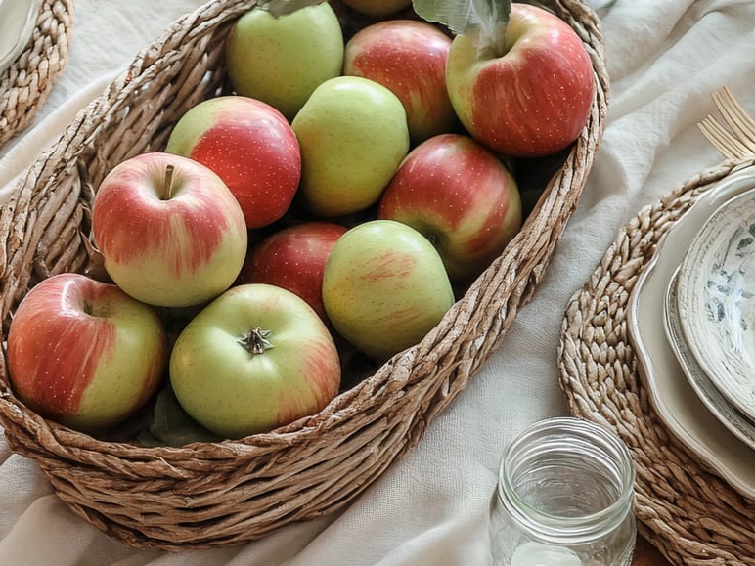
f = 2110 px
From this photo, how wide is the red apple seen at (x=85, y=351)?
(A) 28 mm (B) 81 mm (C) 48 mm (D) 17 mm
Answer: (B)
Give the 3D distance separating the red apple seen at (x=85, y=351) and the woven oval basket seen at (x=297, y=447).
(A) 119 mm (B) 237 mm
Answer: (A)
